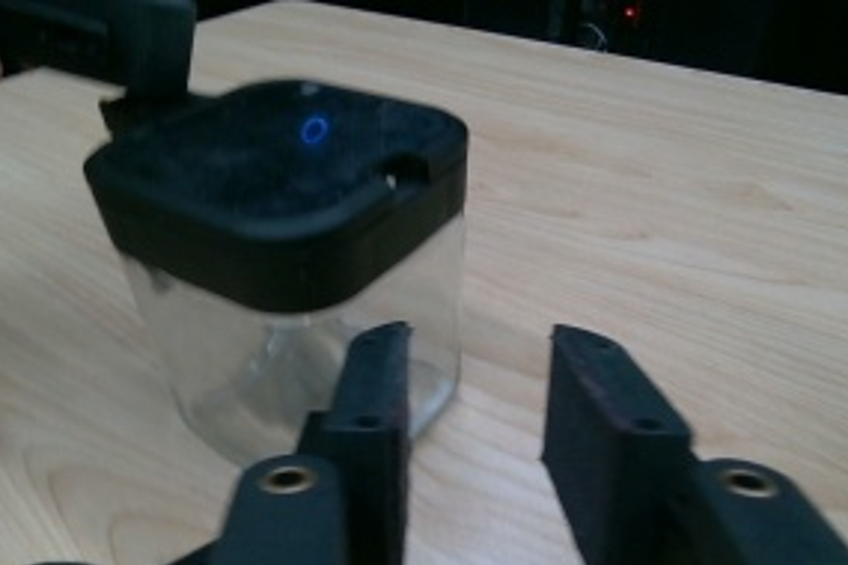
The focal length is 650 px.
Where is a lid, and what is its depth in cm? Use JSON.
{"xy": [278, 188], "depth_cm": 13.4}
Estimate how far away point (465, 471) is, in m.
0.186
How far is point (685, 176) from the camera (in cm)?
32.4
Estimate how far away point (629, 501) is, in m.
0.073
